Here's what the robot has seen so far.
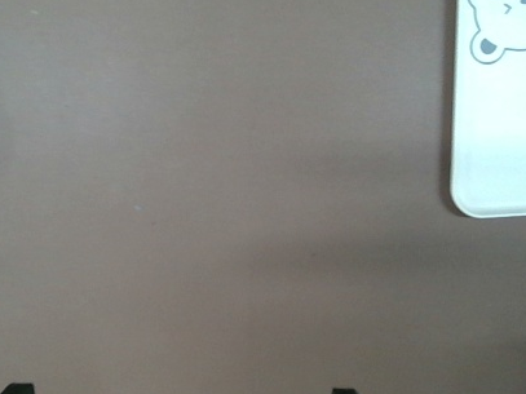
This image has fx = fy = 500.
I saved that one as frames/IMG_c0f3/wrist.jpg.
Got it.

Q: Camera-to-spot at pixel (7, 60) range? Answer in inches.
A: 19.1
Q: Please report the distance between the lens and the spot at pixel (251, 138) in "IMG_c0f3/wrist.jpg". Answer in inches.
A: 20.4
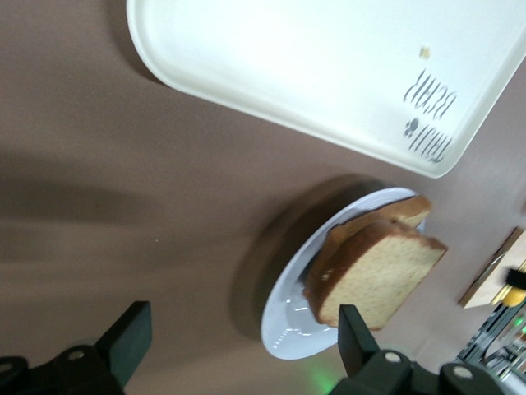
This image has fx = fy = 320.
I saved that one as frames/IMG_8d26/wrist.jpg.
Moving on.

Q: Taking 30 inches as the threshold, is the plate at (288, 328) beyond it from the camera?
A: no
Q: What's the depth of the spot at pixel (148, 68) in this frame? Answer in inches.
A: 6.0
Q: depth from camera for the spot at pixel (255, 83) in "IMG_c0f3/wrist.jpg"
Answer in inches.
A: 20.1
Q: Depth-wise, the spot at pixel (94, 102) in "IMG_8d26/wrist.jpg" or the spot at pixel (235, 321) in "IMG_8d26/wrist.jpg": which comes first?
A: spot at pixel (94, 102) in "IMG_8d26/wrist.jpg"
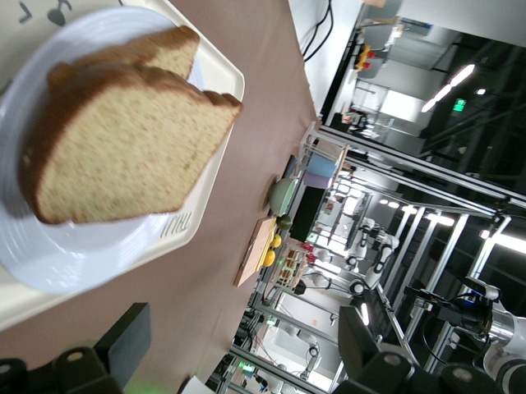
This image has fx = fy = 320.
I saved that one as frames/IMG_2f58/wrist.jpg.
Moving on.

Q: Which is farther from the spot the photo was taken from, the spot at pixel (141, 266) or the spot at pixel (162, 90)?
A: spot at pixel (141, 266)
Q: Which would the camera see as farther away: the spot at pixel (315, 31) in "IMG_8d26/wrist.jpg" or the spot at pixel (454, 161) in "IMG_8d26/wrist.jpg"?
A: spot at pixel (454, 161) in "IMG_8d26/wrist.jpg"
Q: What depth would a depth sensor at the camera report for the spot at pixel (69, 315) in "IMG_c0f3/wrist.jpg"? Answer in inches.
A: 20.8
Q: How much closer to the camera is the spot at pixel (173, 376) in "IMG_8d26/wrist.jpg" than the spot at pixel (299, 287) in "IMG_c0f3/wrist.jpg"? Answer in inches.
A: 9.5
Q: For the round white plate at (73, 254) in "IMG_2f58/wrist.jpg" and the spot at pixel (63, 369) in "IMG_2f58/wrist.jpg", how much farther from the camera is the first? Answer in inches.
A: 6.5
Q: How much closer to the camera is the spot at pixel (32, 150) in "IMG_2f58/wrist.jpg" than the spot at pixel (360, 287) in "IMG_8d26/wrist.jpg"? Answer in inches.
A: 4.1
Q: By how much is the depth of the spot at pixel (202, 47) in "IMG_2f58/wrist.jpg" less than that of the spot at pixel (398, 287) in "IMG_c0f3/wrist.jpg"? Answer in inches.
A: 8.3
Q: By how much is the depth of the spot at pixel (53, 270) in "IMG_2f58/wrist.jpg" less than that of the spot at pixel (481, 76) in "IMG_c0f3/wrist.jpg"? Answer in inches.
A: 11.2
